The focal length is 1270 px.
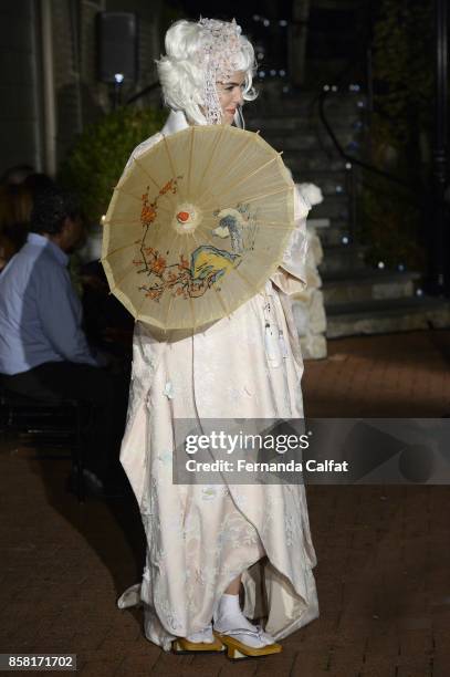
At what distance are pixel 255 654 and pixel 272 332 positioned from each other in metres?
1.15

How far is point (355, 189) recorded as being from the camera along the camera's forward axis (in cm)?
1452

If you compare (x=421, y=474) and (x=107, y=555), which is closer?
(x=107, y=555)

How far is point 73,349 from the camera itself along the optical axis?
22.3 feet

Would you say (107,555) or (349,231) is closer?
(107,555)

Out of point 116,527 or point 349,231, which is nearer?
point 116,527

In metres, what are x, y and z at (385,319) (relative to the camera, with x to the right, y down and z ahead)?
(1.59, -0.19, 12.58)

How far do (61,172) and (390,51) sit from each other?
19.0ft

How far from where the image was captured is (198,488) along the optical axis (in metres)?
4.48

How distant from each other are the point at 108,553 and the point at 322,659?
5.23 ft

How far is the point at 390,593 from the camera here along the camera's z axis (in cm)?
525

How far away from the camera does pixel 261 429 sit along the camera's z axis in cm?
448

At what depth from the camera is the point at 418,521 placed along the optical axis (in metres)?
6.28

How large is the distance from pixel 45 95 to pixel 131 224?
340 inches

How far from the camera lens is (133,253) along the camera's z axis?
4.33 metres

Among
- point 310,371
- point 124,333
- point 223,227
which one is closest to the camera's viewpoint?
point 223,227

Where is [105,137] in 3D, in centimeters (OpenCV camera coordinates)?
(-108, -181, 1148)

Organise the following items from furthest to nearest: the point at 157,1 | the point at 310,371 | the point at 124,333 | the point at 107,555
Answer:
the point at 157,1 > the point at 310,371 > the point at 124,333 > the point at 107,555

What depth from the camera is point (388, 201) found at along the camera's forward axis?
15055mm

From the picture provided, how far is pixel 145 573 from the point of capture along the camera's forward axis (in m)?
4.61

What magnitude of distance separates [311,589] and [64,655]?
928mm

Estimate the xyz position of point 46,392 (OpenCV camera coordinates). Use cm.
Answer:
(-96, 29, 689)

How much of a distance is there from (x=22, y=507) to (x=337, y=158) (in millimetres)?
9449
